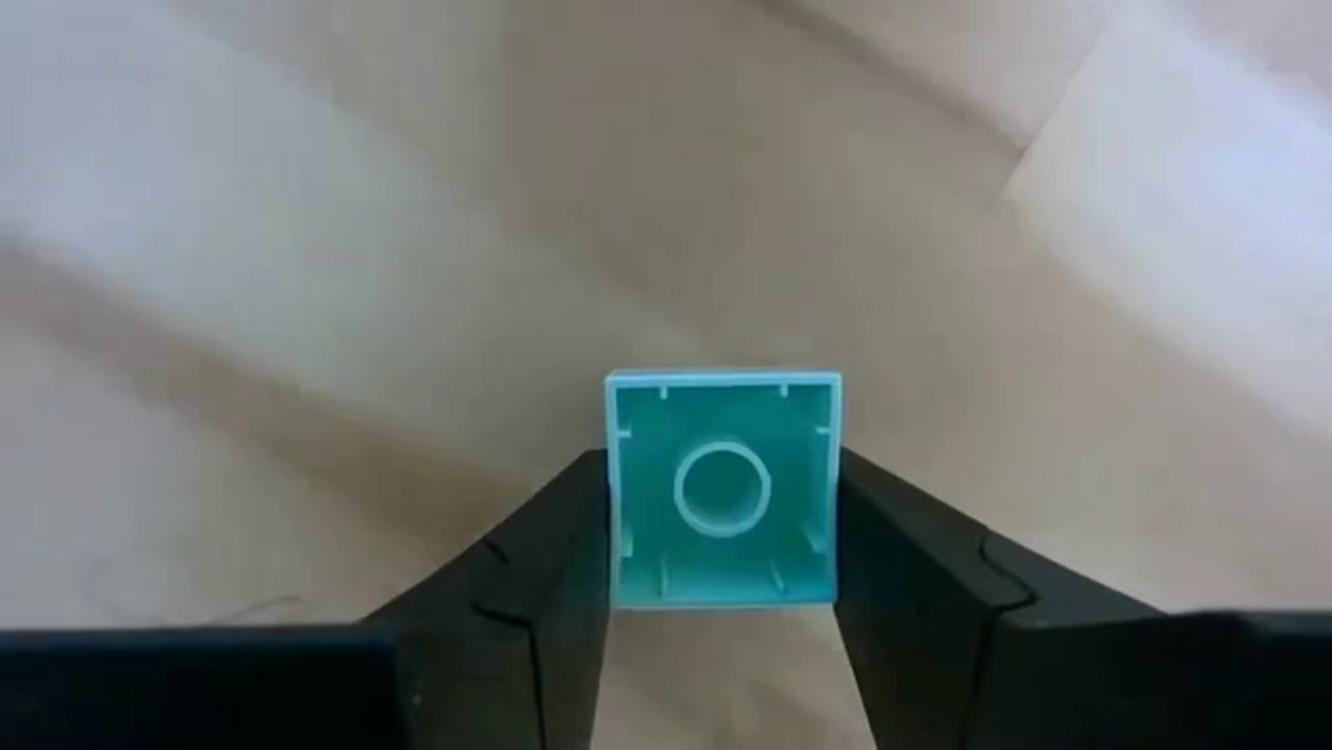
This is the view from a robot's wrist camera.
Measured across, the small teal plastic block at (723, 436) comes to 0.03m.
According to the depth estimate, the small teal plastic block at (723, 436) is 0.09m from the camera.
